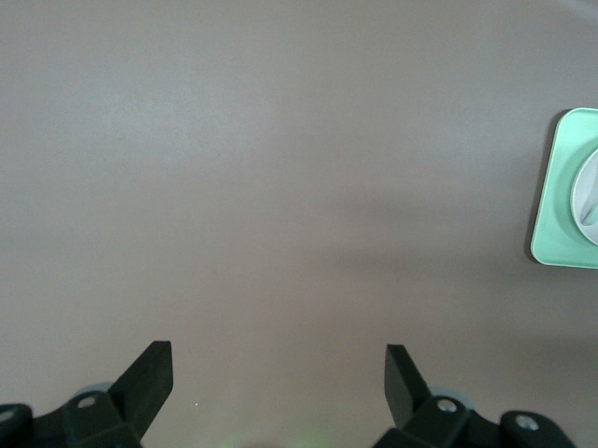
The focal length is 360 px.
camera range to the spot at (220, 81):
57.3 cm
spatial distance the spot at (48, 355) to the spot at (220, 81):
57.3 cm
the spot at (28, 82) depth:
56.5 cm
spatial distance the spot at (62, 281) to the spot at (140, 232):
16.7 cm
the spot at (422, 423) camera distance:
9.7 cm
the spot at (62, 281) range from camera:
62.5 cm
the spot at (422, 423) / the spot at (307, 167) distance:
52.7 cm
